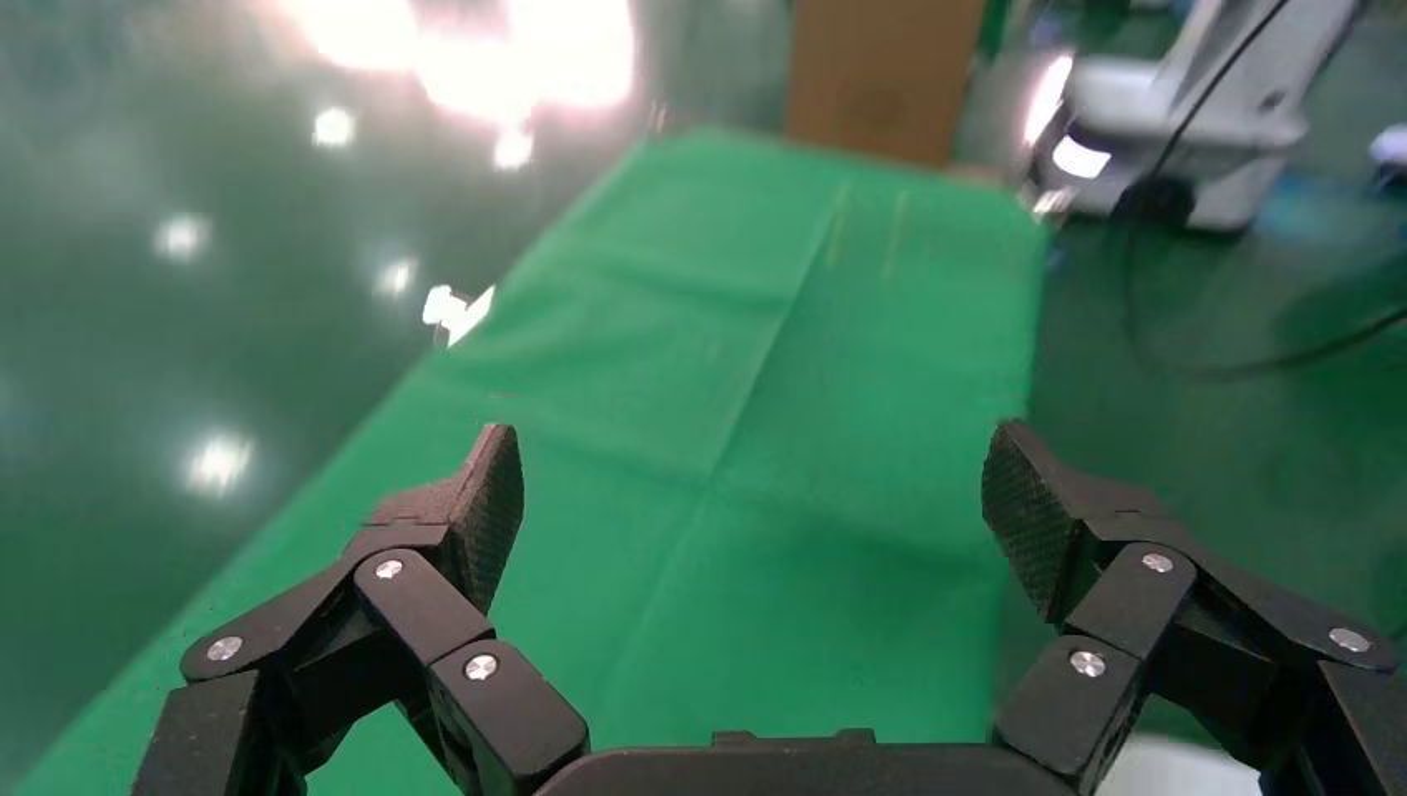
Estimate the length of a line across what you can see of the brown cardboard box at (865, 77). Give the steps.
Actual size ≈ 41.0 cm
Opposite edges: (791, 73), (965, 84)
Size in the image = √((965 − 791)² + (84 − 73)²) = 174 px
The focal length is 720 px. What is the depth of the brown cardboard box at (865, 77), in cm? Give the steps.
Distance from the camera = focal length × actual size / size in the image = 720 × 41.0 / 174 = 169.7 cm
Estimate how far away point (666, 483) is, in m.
0.655
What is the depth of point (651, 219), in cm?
95.6
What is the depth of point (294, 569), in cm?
58.3
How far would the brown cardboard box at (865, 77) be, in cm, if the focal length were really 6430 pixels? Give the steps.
Distance from the camera = focal length × actual size / size in the image = 6430 × 41.0 / 174 = 1515.1 cm
